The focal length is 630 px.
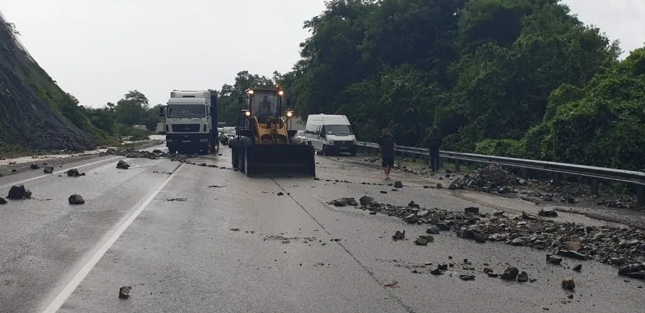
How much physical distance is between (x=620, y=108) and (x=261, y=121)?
507 inches

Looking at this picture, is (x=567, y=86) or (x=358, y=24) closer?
(x=567, y=86)

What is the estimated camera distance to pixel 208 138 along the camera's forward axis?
123ft

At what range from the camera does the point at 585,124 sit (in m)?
20.7

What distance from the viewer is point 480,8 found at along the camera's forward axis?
39.3 m

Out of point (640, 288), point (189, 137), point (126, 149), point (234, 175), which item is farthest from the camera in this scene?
point (126, 149)

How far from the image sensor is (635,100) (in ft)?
69.0

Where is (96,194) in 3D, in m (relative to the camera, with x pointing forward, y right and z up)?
(15.57, -5.59, -0.95)

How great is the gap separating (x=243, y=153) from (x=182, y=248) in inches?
608

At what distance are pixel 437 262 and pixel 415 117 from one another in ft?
103

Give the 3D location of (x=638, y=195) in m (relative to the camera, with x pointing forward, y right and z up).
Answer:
(14.66, 7.30, -0.90)

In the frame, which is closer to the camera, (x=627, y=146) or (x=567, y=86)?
(x=627, y=146)

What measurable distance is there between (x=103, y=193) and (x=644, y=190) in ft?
42.8

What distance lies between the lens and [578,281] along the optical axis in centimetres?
743

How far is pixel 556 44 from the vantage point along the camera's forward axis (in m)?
29.1

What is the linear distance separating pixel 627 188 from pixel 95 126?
2162 inches

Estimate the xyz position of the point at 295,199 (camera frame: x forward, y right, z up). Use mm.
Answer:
(15587, -668, -1063)

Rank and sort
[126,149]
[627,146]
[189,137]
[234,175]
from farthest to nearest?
[126,149]
[189,137]
[234,175]
[627,146]

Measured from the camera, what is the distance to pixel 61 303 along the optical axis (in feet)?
19.8

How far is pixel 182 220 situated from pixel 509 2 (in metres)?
32.1

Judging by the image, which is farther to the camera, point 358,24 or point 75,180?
point 358,24

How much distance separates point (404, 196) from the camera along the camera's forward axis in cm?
1649

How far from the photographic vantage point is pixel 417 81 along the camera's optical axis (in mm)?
40283
